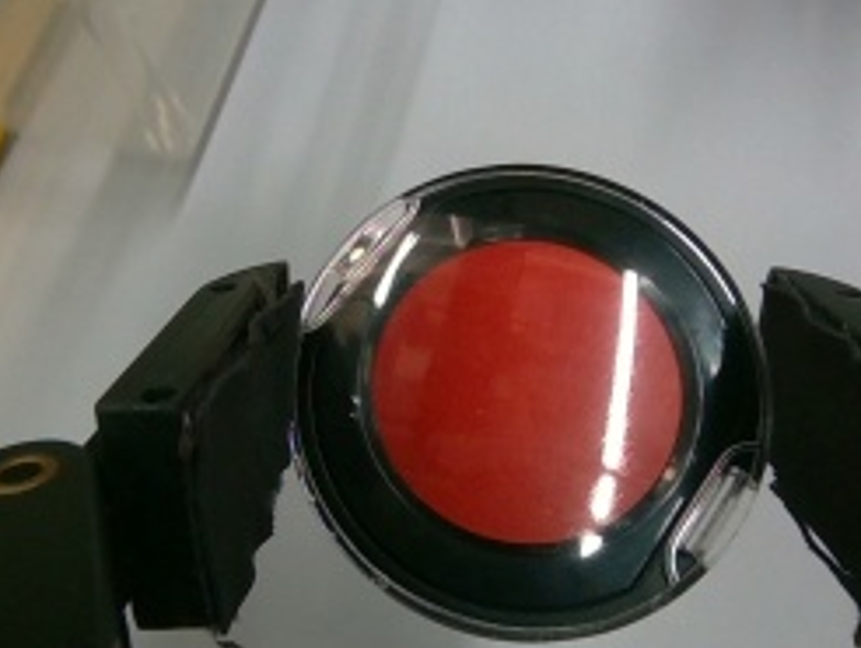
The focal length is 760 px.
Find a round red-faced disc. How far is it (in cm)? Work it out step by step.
Position in the image: (523, 362)
Endpoints: (372, 390), (680, 390)
Size in the image = 680 - 372 = 308 px
True size ≈ 3.4 cm
Distance from the camera = focal length · true size / size in the image = 760 · 3.4 / 308 = 8.4 cm
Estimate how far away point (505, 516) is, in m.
0.08
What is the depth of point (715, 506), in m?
0.08
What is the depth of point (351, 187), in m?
0.25
